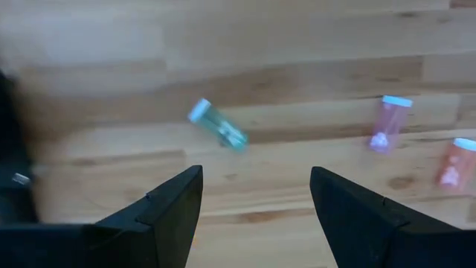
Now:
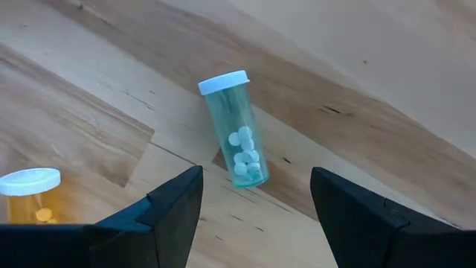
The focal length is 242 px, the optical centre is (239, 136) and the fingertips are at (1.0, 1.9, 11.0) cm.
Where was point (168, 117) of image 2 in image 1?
[184, 140]
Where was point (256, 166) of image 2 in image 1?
[240, 136]
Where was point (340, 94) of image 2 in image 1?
[258, 75]
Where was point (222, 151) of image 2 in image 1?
[220, 140]
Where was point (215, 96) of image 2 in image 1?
[198, 118]
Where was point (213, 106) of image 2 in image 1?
[200, 122]
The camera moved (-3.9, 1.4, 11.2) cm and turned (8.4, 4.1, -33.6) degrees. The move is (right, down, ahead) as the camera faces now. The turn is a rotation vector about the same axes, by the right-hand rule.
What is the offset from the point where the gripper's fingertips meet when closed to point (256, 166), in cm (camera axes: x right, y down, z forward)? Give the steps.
Match in image 1: (240, 136)
Lens distortion: small
With the camera's turn undone = (240, 136) rotated by (-8.4, -4.1, 33.6) degrees = (213, 165)
Shift in x = 213 - 256 = -43 px
Pixels from centre = 213 - 239 = -26 px
Depth = (focal length * move right - pixels from centre * move ahead) / shift = (242 * (-3.9) - (-26) * 11.2) / (-43) = (-943.8 - (-291.2)) / (-43) = -652.6 / (-43) = 15.2 cm
Right of the camera = (x - centre x) * depth / focal length = (256 - 239) * 15.2 / 242 = 1.1 cm
Down from the camera = (y - centre y) * depth / focal length = (166 - 136) * 15.2 / 242 = 1.9 cm
Offset = (right, down, depth) - fingertips = (1.1, 1.9, 15.2) - (1.0, 1.9, 11.0) = (0.1, 0.0, 4.2) cm
Would the fingertips close on that exact spot? no
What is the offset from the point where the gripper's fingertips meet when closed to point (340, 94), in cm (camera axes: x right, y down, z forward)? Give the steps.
Match in image 1: (258, 75)
Lens distortion: small
With the camera's turn undone = (258, 75) rotated by (-8.4, -4.1, 33.6) degrees = (261, 125)
Shift in x = 261 - 340 = -79 px
Pixels from centre = 261 - 239 = 22 px
Depth = (focal length * move right - pixels from centre * move ahead) / shift = (242 * (-3.9) - 22 * 11.2) / (-79) = (-943.8 - 246.4) / (-79) = -1190.2 / (-79) = 15.1 cm
Right of the camera = (x - centre x) * depth / focal length = (340 - 239) * 15.1 / 242 = 6.3 cm
Down from the camera = (y - centre y) * depth / focal length = (94 - 136) * 15.1 / 242 = -2.6 cm
Offset = (right, down, depth) - fingertips = (6.3, -2.6, 15.1) - (1.0, 1.9, 11.0) = (5.3, -4.5, 4.1) cm
Would the fingertips close on that exact spot? no
